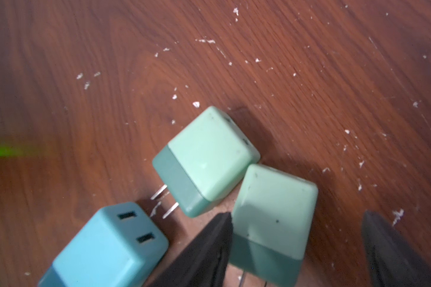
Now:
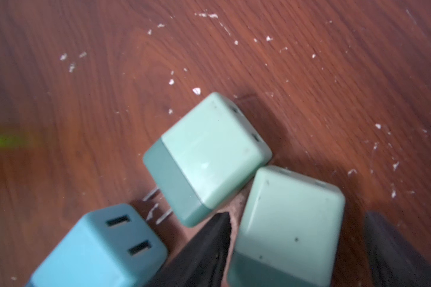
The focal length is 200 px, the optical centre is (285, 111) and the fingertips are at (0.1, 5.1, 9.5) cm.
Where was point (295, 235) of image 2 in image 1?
[276, 218]
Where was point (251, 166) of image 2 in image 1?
[242, 164]
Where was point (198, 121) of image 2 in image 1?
[198, 129]
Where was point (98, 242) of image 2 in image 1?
[112, 231]
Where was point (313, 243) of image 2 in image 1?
[290, 224]
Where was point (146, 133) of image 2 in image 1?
[152, 141]
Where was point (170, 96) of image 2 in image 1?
[173, 109]
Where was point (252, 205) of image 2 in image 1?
[243, 194]
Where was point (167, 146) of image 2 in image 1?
[173, 151]
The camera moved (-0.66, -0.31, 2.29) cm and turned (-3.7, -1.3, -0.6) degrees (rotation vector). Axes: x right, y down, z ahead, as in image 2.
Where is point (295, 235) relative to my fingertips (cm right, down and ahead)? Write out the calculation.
In image 1: (276, 218)
Lens distortion: small
Without the rotation = (276, 218) rotated by (3.7, 1.3, 0.6) degrees = (280, 202)
Shift in y = 202 - 235 = -33 px
Pixels from centre = 202 - 111 = 91 px
Depth = (focal length * move down - pixels from centre * move ahead) / shift = (200 * (-0.31) - 91 * 2.29) / (-33) = (-62 - 208.39) / (-33) = -270.39 / (-33) = 8.2 cm
Right of the camera ≈ 0.4 cm
Down from the camera ≈ 4.8 cm
From the fingertips = (right, down, depth) - fingertips = (0.4, 4.8, 8.2) - (0.1, 5.1, 9.5) = (0.3, -0.3, -1.3) cm
Between the fingers? yes
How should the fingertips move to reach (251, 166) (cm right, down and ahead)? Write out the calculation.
In image 1: (242, 164)
Lens distortion: small
Without the rotation = (242, 164) rotated by (3.7, 1.3, 0.6) degrees = (247, 150)
Shift in y = 150 - 166 = -16 px
Pixels from centre = 150 - 111 = 39 px
Depth = (focal length * move down - pixels from centre * move ahead) / shift = (200 * (-0.31) - 39 * 2.29) / (-16) = (-62 - 89.31) / (-16) = -151.31 / (-16) = 9.5 cm
Right of the camera ≈ -1.6 cm
Down from the camera ≈ 2.4 cm
From the fingertips = (right, down, depth) - fingertips = (-1.6, 2.4, 9.5) - (0.1, 5.1, 9.5) = (-1.7, -2.7, 0.0) cm
Between the fingers? no
